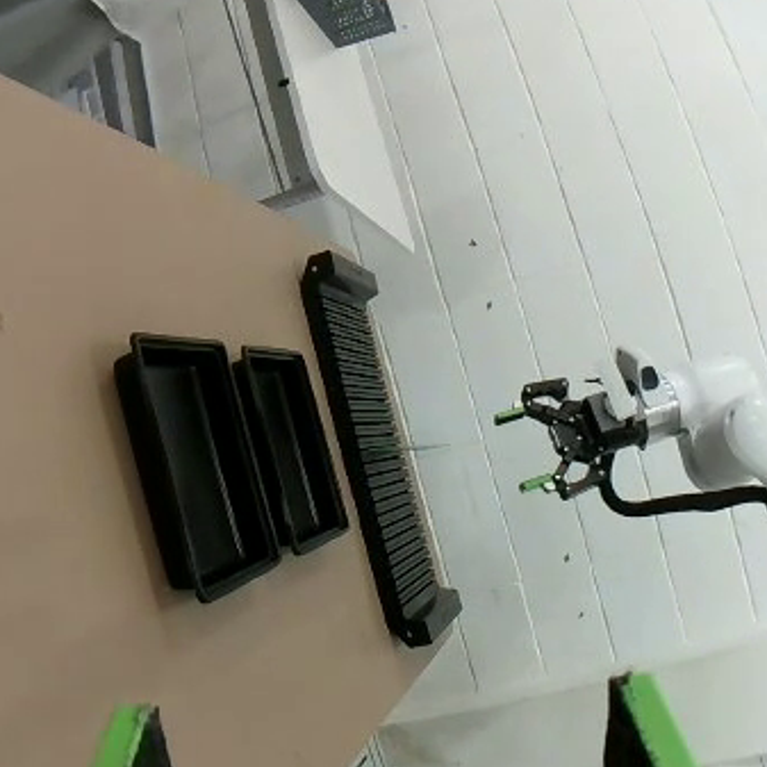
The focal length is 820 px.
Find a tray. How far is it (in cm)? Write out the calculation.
Position in the image: (203, 449)
Endpoints: (162, 337), (229, 590)
Apparent size = √((229 − 162)² + (590 − 337)²) = 262 px
Actual size ≈ 19.0 cm
Depth = focal length × actual size ÷ apparent size = 820 × 19.0 ÷ 262 = 59.5 cm
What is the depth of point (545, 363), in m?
2.12
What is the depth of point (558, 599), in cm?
209.4
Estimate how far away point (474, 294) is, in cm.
216.7
